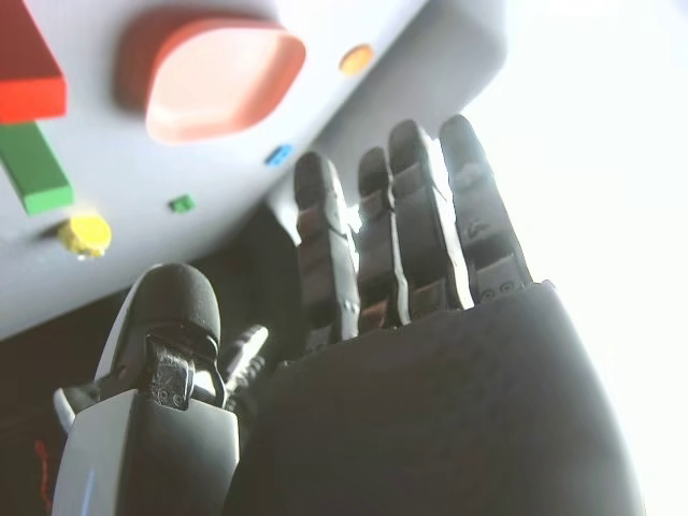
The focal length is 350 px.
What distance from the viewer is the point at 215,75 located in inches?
11.98

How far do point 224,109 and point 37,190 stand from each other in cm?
18.1

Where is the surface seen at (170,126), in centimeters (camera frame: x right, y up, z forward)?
(-17.6, 13.2, 31.4)

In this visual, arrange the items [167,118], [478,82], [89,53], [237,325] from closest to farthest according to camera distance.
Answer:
1. [89,53]
2. [167,118]
3. [478,82]
4. [237,325]

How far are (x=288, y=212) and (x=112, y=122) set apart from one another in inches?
17.55

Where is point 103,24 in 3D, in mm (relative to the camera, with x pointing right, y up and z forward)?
(-160, 152, 209)

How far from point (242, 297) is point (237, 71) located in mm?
622

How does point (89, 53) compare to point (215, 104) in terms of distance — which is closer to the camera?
point (89, 53)

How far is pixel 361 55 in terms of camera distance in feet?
1.329

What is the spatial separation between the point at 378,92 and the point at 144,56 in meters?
0.302

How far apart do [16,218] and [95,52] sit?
20.1cm

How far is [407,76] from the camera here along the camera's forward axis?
45.2cm

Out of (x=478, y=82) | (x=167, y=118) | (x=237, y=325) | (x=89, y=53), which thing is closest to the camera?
(x=89, y=53)

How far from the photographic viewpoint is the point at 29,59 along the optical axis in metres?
0.153

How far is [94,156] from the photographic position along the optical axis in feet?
1.015

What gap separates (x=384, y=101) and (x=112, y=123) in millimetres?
323

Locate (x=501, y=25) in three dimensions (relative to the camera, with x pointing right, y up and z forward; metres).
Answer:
(0.146, 0.273, 0.384)

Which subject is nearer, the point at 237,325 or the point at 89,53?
the point at 89,53

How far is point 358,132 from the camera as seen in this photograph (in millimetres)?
524

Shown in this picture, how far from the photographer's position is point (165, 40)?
0.805ft

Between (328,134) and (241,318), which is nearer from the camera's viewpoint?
(328,134)

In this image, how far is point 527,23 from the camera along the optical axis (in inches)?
15.29

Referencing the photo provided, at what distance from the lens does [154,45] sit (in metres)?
0.244
